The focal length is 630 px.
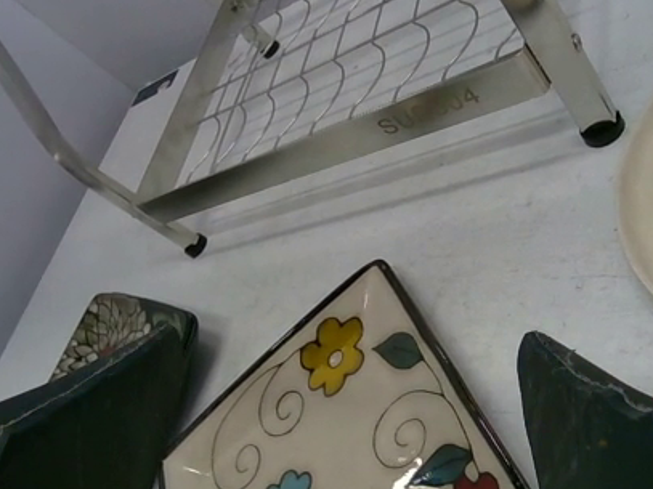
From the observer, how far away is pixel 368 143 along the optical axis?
385mm

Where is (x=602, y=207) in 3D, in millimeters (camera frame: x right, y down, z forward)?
(143, -19, 316)

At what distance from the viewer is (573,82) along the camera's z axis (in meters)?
0.315

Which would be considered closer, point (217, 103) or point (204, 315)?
point (204, 315)

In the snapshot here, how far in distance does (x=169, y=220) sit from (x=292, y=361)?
20.7 cm

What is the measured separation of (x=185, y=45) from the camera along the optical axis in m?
0.910

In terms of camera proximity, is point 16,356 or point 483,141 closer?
point 483,141

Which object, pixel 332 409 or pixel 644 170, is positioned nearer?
pixel 644 170

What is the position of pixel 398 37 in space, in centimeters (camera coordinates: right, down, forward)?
(6.3, -17.7, 54.3)

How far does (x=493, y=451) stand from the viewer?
268 mm

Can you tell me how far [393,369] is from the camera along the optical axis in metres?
0.339

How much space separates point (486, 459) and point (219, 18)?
55.3 centimetres

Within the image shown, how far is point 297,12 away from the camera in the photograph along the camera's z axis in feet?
2.385

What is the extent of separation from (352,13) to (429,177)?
27.6cm

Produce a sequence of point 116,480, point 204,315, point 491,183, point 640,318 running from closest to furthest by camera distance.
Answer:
point 116,480 → point 640,318 → point 491,183 → point 204,315

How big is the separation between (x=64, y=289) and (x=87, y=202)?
15.9 cm

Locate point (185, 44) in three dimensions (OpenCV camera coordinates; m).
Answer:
(-0.195, -0.279, 0.906)

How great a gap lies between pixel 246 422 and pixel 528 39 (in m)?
0.278

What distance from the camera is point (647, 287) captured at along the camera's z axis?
10.38 inches

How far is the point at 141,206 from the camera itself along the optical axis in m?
0.539

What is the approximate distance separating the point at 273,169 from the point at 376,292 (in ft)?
0.382

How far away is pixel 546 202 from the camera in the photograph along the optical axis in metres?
0.344

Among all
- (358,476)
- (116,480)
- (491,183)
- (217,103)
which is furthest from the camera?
(217,103)
